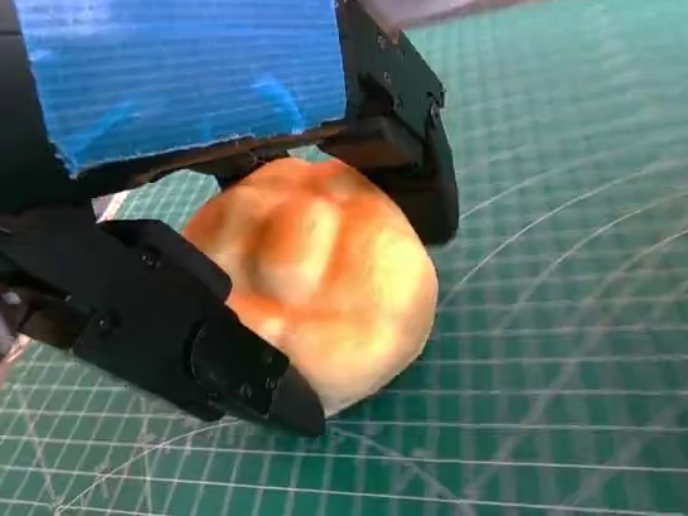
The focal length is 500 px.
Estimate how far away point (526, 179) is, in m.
0.196
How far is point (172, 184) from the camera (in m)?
0.272
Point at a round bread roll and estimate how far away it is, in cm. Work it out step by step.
Pixel: (315, 276)
Edge pixels: (250, 174), (402, 369)
Size in the image = sqrt((402 - 250)^2 + (369 - 174)^2) = 247 px
Actual size: about 7.0 cm
Depth = focal length * actual size / size in the image = 500 * 7.0 / 247 = 14.2 cm
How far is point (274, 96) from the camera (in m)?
0.075
